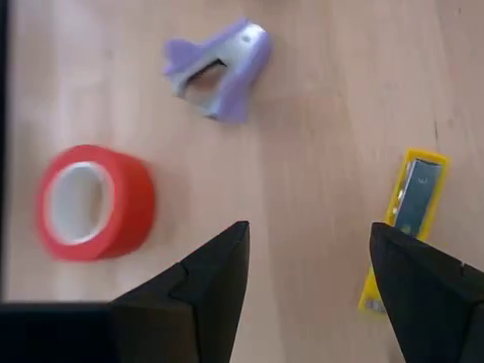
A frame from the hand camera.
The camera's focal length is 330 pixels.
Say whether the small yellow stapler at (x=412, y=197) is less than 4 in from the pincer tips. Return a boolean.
true
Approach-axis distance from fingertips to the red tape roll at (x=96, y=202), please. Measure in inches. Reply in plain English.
Approximately 2 in.
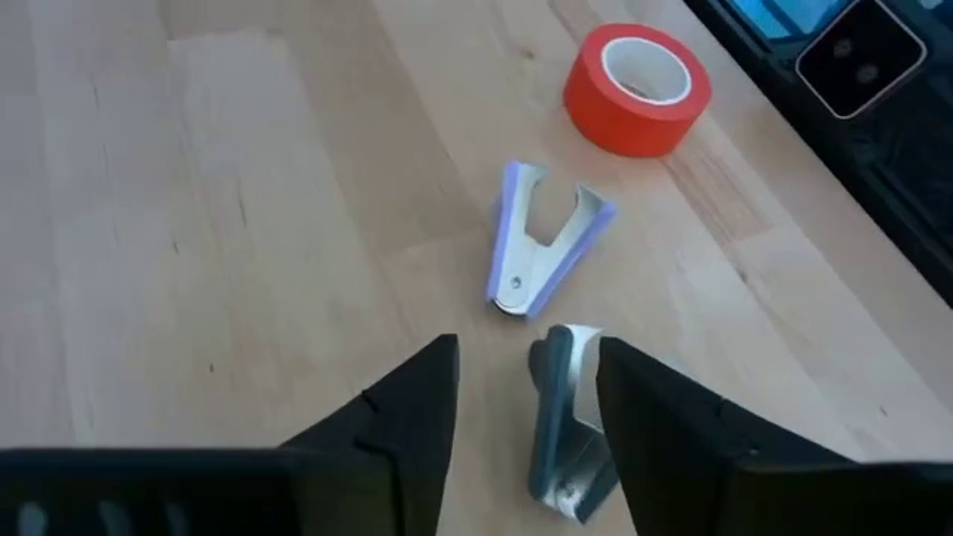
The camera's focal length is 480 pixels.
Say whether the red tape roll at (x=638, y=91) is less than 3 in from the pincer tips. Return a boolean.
false
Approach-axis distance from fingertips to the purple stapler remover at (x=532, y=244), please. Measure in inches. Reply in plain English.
Approximately 3 in.
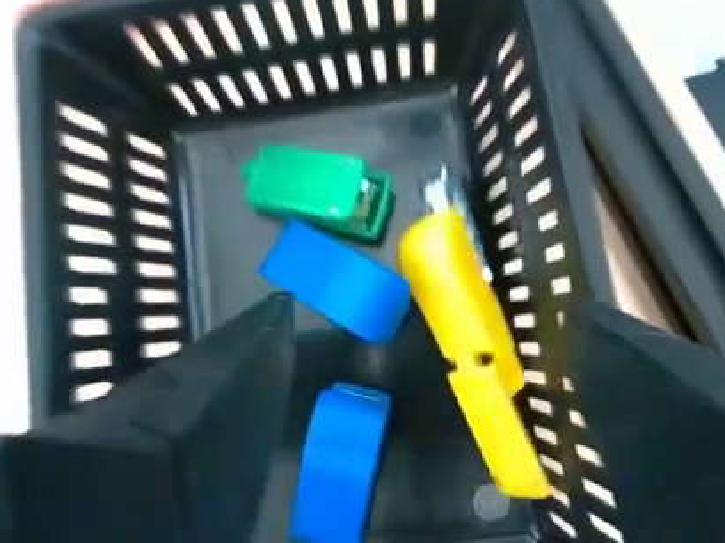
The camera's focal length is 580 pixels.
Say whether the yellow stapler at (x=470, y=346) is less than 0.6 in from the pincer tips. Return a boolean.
false
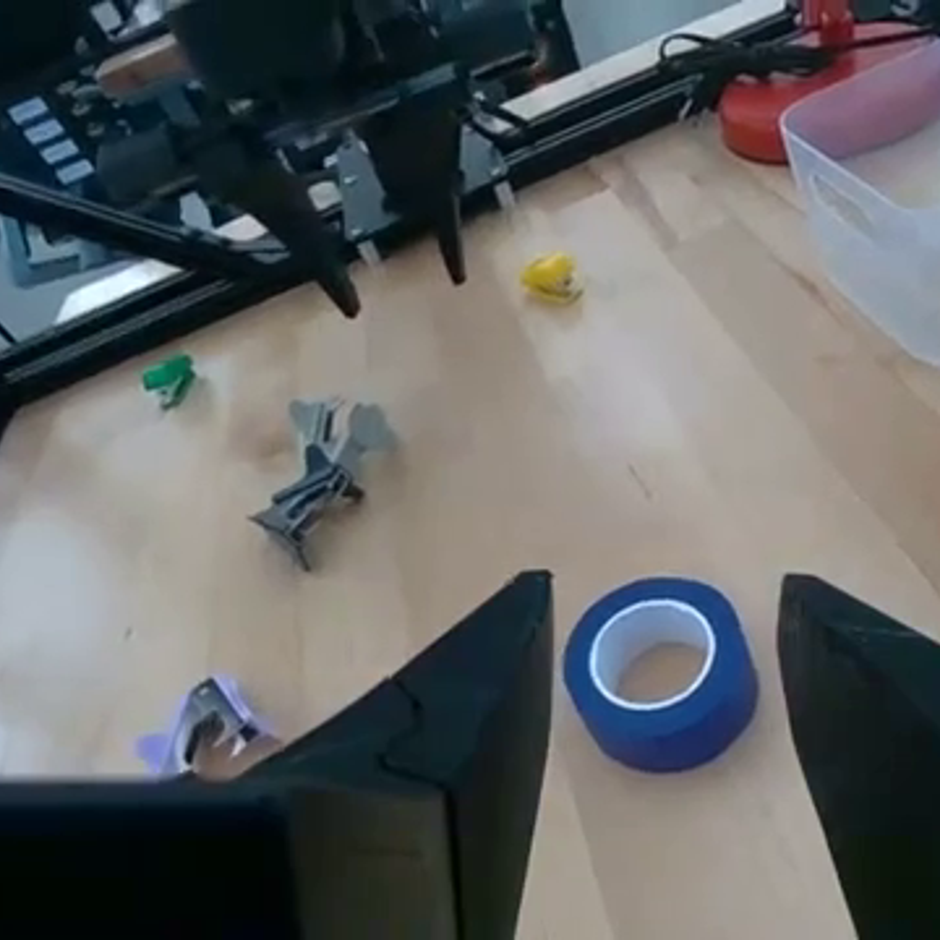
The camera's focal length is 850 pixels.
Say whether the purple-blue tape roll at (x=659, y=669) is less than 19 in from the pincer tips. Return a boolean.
true
